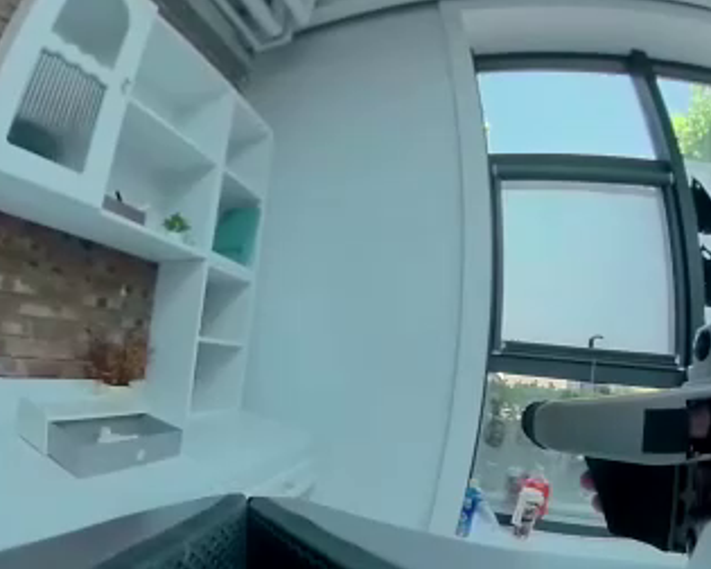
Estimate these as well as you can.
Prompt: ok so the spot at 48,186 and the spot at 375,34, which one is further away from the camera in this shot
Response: spot at 375,34

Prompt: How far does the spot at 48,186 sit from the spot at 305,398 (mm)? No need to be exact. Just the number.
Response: 1045

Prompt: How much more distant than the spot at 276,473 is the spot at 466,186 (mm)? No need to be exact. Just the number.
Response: 584

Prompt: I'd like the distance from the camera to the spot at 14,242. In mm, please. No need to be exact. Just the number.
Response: 608

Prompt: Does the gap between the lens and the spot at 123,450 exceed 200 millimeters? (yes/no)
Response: yes

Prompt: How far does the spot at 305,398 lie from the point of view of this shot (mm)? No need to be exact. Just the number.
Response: 1206

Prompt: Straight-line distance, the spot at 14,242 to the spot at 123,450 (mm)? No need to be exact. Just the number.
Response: 679

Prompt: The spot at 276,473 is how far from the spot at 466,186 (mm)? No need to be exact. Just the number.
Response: 1169

